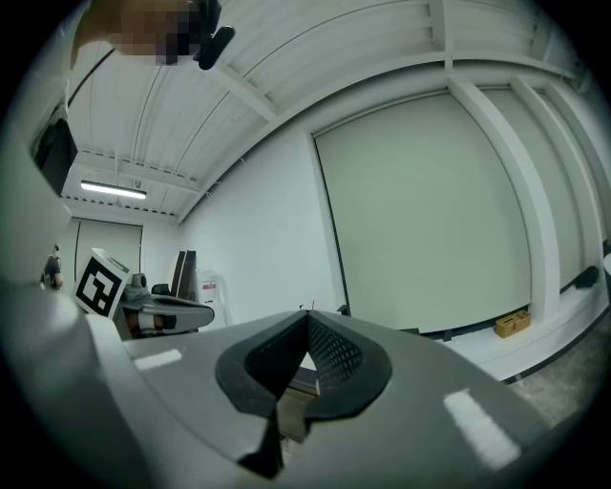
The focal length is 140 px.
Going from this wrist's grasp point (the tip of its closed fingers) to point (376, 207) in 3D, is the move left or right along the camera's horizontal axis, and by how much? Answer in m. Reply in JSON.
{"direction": "right", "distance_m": 0.510}

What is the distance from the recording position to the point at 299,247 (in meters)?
1.123

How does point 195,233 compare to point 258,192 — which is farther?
point 195,233

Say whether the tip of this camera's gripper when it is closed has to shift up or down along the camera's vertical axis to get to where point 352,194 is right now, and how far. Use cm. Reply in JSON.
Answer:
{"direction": "up", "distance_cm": 45.1}

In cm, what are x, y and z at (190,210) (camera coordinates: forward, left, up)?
(261.3, 267.0, 72.3)

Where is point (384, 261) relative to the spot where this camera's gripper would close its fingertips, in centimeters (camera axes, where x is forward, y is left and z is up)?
(86.0, -54.4, -8.0)

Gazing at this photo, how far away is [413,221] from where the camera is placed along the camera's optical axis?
2.849 ft

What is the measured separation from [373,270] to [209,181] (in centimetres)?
251.3

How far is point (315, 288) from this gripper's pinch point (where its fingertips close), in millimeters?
967

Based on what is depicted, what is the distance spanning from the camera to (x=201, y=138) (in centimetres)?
128.3

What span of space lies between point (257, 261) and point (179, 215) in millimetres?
3072

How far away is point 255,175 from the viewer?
58.26 inches

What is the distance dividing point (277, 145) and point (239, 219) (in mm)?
930

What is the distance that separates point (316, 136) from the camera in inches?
50.94

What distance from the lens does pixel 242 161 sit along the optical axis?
1631mm

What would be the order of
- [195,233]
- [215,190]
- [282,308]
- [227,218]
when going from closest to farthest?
[282,308] < [227,218] < [215,190] < [195,233]

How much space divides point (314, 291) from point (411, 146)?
1370 mm

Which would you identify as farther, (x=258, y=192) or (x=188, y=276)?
(x=188, y=276)

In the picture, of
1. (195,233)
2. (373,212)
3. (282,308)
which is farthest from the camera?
(195,233)

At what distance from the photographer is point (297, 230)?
3.748ft

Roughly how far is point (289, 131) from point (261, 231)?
1.102m

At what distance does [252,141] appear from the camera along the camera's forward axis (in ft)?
4.544

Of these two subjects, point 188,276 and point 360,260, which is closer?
point 360,260

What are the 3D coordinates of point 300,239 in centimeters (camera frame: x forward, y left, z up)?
(112.5, 7.8, 2.9)

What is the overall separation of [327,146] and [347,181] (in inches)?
18.41

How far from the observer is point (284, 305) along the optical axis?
115.8 centimetres

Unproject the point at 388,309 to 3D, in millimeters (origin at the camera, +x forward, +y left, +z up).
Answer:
(921, -572, -493)
